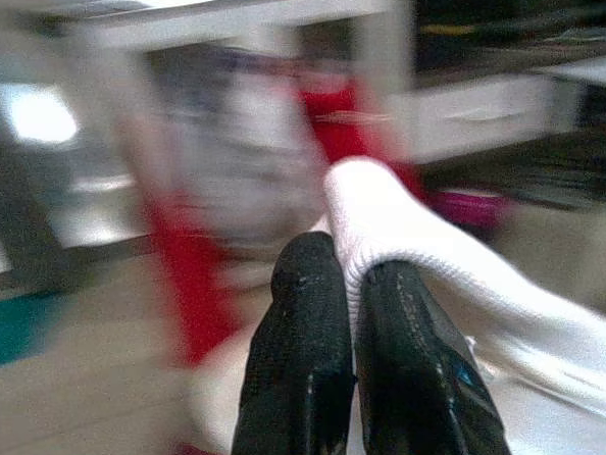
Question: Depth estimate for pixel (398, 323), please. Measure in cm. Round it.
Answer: 6

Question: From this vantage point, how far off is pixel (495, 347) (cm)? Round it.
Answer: 9

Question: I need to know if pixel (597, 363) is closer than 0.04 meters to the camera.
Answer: Nope.

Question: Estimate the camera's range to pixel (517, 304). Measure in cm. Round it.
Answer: 9

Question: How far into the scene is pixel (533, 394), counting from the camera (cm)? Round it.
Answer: 9

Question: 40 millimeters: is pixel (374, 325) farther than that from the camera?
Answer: Yep.

